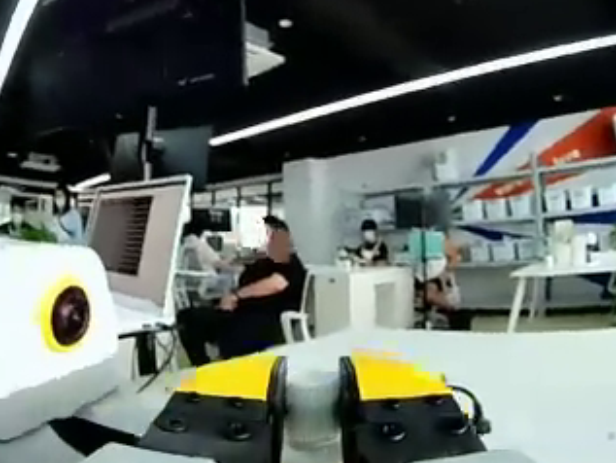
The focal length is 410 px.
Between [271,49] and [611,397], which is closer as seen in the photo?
[611,397]

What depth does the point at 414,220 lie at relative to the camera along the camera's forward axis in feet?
13.12

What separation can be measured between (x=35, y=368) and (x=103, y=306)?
0.04m

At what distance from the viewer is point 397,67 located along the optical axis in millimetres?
3938

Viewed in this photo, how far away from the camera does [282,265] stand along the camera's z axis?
2.55 meters

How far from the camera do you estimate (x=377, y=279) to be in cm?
374.2

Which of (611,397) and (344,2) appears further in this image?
(344,2)

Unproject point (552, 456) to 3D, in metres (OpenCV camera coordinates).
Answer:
(0.255, 0.253, 0.337)

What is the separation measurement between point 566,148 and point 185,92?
4929mm

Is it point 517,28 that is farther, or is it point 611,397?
point 517,28

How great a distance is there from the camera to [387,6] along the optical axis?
9.678ft

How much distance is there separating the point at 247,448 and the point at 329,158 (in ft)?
21.07

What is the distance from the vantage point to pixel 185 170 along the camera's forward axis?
1.98 metres

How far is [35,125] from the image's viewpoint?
2.576ft

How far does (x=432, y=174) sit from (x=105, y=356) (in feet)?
18.07

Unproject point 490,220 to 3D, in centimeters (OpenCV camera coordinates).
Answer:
(224.3, -8.1, 473.1)

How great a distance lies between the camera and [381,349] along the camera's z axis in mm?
917

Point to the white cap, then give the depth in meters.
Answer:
(313,397), 0.105 meters
